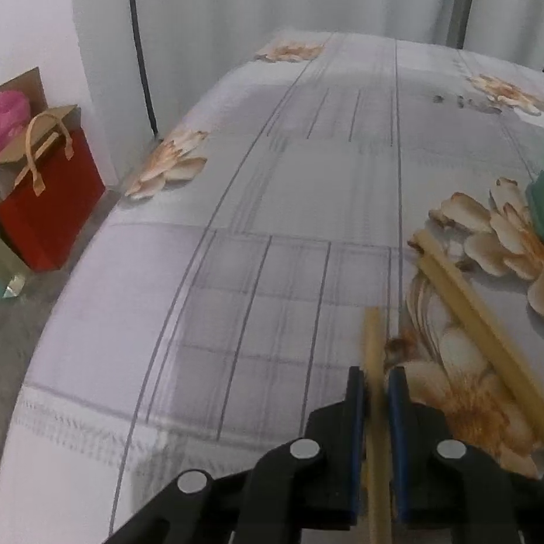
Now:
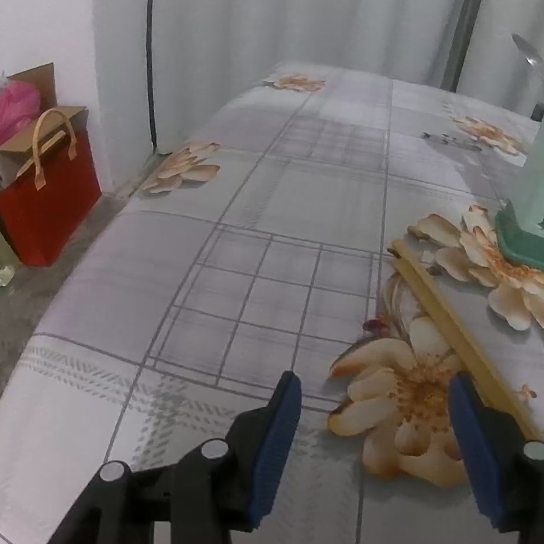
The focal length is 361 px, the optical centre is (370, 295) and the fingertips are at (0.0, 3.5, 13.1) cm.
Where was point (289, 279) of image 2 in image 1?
[294, 293]
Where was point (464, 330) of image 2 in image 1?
[504, 340]
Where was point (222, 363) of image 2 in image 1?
[223, 410]
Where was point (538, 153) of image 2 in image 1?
out of view
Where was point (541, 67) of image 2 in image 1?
out of view
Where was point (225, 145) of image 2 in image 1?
[213, 132]
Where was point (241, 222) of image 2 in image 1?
[234, 225]
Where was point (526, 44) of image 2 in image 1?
out of view
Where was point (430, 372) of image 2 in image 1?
[467, 398]
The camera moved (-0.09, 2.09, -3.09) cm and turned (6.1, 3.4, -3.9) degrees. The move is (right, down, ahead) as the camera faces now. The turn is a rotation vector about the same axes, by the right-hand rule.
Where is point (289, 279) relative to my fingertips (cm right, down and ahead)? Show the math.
Match in image 1: (294, 293)
Lens distortion: small
With the camera's turn undone = (294, 293) rotated by (-6.1, -3.4, 3.9) degrees = (270, 326)
Shift in y = 326 - 279 = 47 px
Pixels from centre = 326 - 295 = 31 px
Depth = (focal length * move down - pixels from centre * move ahead) / shift = (361 * 2.09 - 31 * (-3.09)) / 47 = (754.49 - (-95.79)) / 47 = 850.28 / 47 = 18.1 cm
Right of the camera = (x - centre x) * depth / focal length = (289 - 370) * 18.1 / 361 = -4.1 cm
Down from the camera = (y - centre y) * depth / focal length = (279 - 295) * 18.1 / 361 = -0.8 cm
Offset = (right, down, depth) - fingertips = (-4.1, -0.8, 18.1) - (0.0, 3.5, 13.1) = (-4.1, -4.3, 5.0) cm
Between the fingers? no
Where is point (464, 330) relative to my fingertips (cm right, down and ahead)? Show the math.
Match in image 1: (504, 340)
Lens distortion: small
With the camera's turn undone = (504, 340) rotated by (-6.1, -3.4, 3.9) degrees = (478, 387)
Shift in y = 387 - 330 = 57 px
Pixels from centre = 387 - 295 = 92 px
Depth = (focal length * move down - pixels from centre * move ahead) / shift = (361 * 2.09 - 92 * (-3.09)) / 57 = (754.49 - (-284.28)) / 57 = 1038.77 / 57 = 18.2 cm
Right of the camera ≈ 4.9 cm
Down from the camera ≈ 1.8 cm
Offset = (right, down, depth) - fingertips = (4.9, 1.8, 18.2) - (0.0, 3.5, 13.1) = (4.9, -1.7, 5.1) cm
Between the fingers? no
